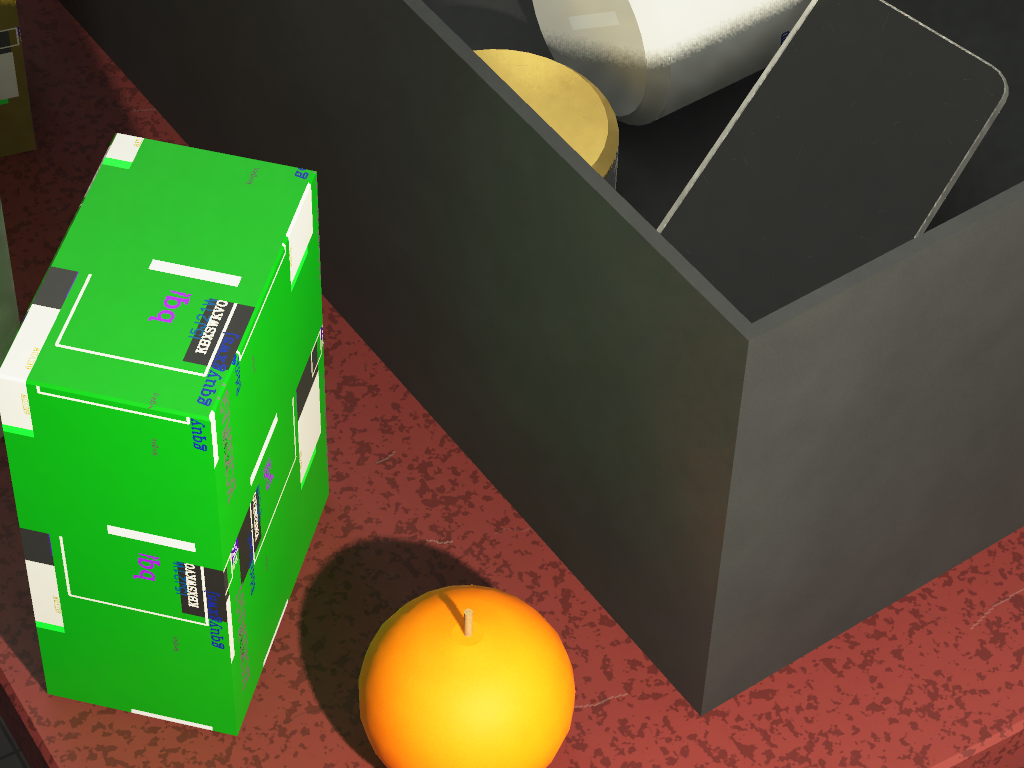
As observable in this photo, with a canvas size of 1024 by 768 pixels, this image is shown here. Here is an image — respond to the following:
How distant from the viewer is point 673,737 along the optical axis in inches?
33.92

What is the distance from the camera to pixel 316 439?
0.885 m

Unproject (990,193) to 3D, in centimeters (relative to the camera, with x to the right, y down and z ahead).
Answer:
(17.2, -6.8, 101.7)

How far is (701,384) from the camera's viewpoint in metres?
0.773

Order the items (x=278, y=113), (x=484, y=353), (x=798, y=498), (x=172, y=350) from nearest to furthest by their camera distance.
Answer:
(x=172, y=350), (x=798, y=498), (x=484, y=353), (x=278, y=113)

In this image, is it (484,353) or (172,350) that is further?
(484,353)

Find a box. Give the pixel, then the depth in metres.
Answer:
[170,429], 0.755 metres

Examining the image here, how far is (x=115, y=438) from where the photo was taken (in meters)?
0.764

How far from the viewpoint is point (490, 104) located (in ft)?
2.648

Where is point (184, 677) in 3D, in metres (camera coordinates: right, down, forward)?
(-0.097, 0.087, 0.841)

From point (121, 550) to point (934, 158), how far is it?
0.337m

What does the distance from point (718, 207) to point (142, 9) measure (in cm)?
21.9

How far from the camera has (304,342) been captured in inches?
33.09

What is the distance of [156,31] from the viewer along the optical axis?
1.006 metres

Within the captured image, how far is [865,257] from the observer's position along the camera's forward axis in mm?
962

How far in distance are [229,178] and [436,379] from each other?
0.472ft

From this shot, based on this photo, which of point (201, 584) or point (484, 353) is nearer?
point (201, 584)

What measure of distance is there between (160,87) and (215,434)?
0.985 feet
